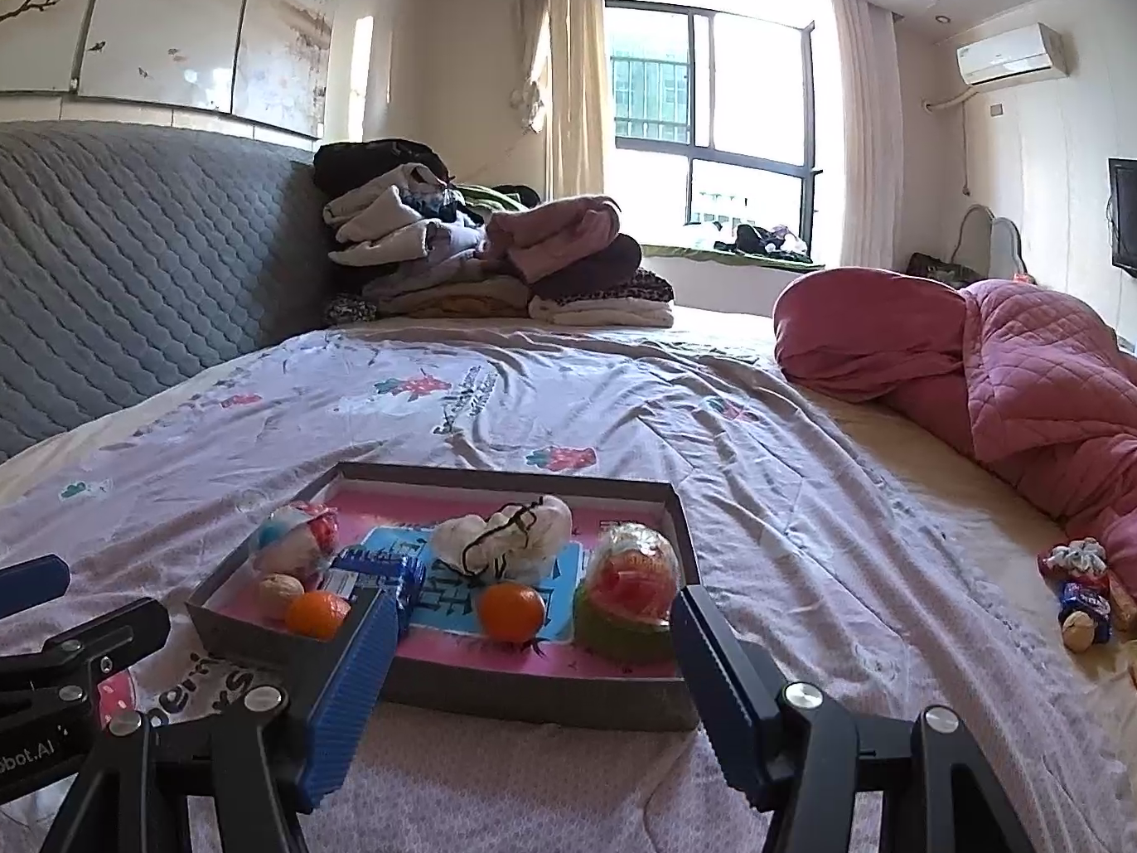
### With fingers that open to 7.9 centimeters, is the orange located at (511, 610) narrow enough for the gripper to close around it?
yep

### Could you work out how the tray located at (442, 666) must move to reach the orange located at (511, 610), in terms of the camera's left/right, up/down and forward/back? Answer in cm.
3.0 centimeters right, then 1.5 centimeters up, then 4.8 centimeters forward

